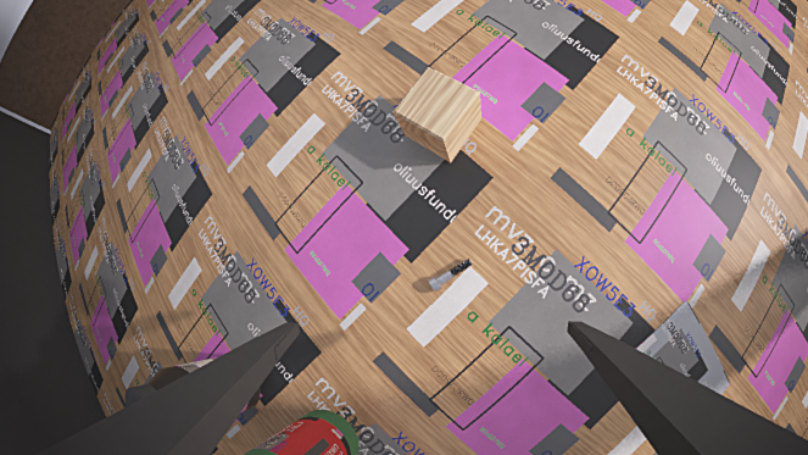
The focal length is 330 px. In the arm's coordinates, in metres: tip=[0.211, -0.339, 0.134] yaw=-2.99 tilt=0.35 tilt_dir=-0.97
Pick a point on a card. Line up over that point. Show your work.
Card: at (686, 349)
Where the gripper would land: (456, 308)
Error right in the picture ≈ 0.156 m
Error up in the picture ≈ -0.040 m
Picture right, in the arm's axes = (cos(yaw), sin(yaw)) = (cos(-2.99), sin(-2.99)) = (-0.989, -0.151)
Picture up, in the arm's axes = (-sin(yaw), cos(yaw)) = (0.151, -0.989)
Move = error right · picture right + error up · picture up = 0.156 · (-0.989, -0.151) + (-0.040) · (0.151, -0.989) = (-0.160, 0.016) m
Target = tip + move = (0.211, -0.339) + (-0.160, 0.016) = (0.051, -0.323) m
Length of the move = √((-0.160)² + 0.016²) = 0.161 m
Lined up before the move (within 0.02 m)? 0.161 ≥ 0.02, so no
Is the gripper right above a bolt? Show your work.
Bolt: at (447, 275)
Where the gripper would land: (456, 308)
Error right in the picture ≈ -0.005 m
Error up in the picture ≈ 0.021 m
Picture right, in the arm's axes = (cos(yaw), sin(yaw)) = (cos(-2.99), sin(-2.99)) = (-0.989, -0.151)
Picture up, in the arm's axes = (-sin(yaw), cos(yaw)) = (0.151, -0.989)
Move = error right · picture right + error up · picture up = -0.005 · (-0.989, -0.151) + 0.021 · (0.151, -0.989) = (0.008, -0.020) m
Target = tip + move = (0.211, -0.339) + (0.008, -0.020) = (0.219, -0.359) m
Length of the move = √(0.008² + (-0.020)²) = 0.022 m
Lined up (within 0.02 m)? 0.022 ≥ 0.02, so no
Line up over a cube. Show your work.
Cube: at (439, 114)
Where the gripper would land: (456, 308)
Error right in the picture ≈ -0.005 m
Error up in the picture ≈ 0.109 m
Picture right, in the arm's axes = (cos(yaw), sin(yaw)) = (cos(-2.99), sin(-2.99)) = (-0.989, -0.151)
Picture up, in the arm's axes = (-sin(yaw), cos(yaw)) = (0.151, -0.989)
Move = error right · picture right + error up · picture up = -0.005 · (-0.989, -0.151) + 0.109 · (0.151, -0.989) = (0.021, -0.107) m
Target = tip + move = (0.211, -0.339) + (0.021, -0.107) = (0.232, -0.446) m
Length of the move = √(0.021² + (-0.107)²) = 0.109 m
Lined up before the move (within 0.02 m)? 0.109 ≥ 0.02, so no
